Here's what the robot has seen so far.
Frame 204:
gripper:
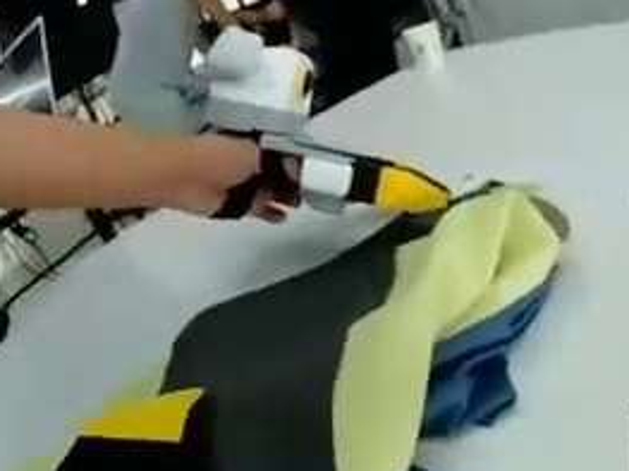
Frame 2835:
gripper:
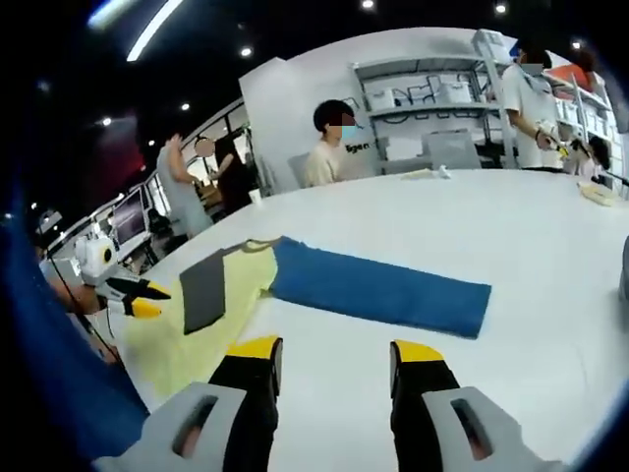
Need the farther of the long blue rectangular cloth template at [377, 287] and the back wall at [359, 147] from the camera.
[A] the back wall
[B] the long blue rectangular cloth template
A
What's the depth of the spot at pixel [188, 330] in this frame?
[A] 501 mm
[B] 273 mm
B
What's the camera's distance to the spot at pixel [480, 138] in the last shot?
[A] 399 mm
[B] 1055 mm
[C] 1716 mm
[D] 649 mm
C
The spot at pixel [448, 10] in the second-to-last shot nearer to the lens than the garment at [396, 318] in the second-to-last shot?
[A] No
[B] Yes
A
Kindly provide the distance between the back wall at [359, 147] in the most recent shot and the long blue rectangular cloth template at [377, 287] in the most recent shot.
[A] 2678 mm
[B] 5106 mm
A
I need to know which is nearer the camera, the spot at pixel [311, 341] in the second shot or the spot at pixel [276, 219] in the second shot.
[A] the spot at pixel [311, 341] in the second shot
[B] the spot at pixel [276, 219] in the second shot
A
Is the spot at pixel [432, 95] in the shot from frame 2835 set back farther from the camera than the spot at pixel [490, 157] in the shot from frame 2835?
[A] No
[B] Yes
B
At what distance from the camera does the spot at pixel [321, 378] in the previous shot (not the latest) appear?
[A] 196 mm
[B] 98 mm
A
